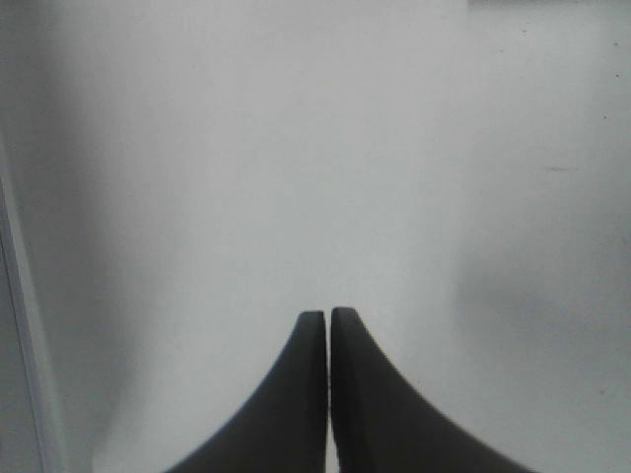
Looking at this photo, what's the depth of point column 368, row 145?
1: 11 cm 2: 22 cm 3: 44 cm
=> 2
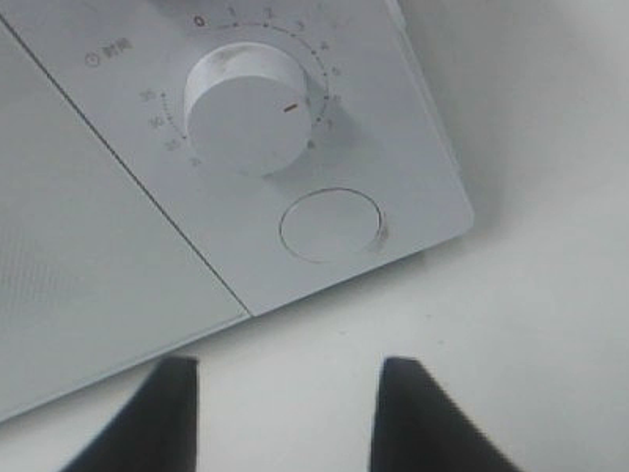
Looking at this photo, what's the depth of point column 554, row 70?
1: 16 cm 2: 34 cm 3: 70 cm 4: 8 cm
=> 2
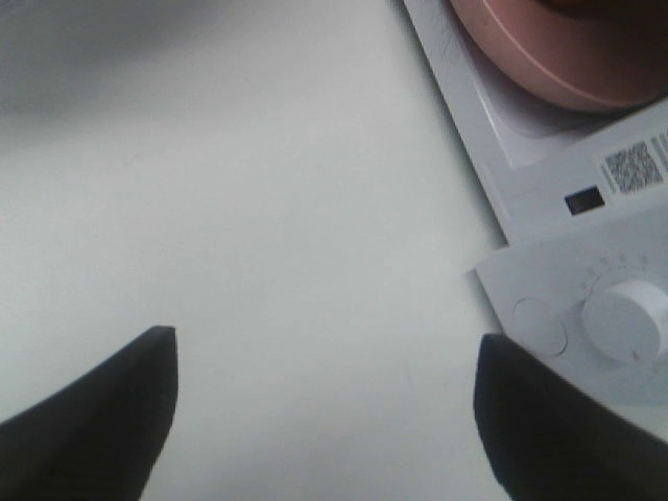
Looking at this photo, what's the depth of point column 391, row 75?
1: 70 cm 2: 36 cm 3: 137 cm
=> 2
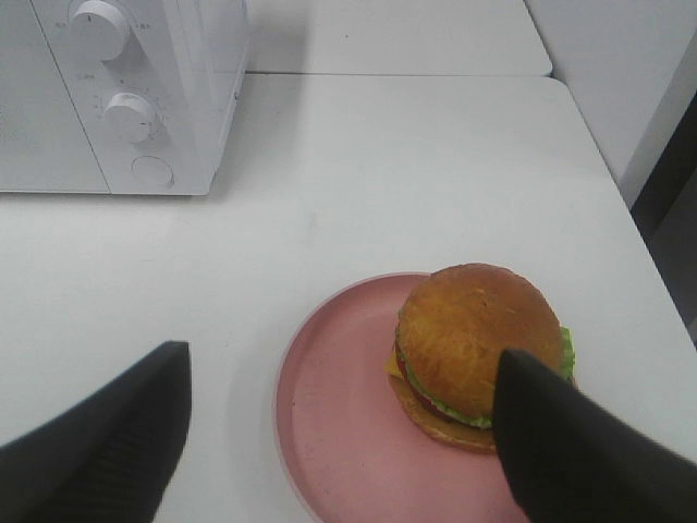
Looking at this photo, what's the depth of point column 21, row 401?
1: 39 cm 2: 26 cm
=> 1
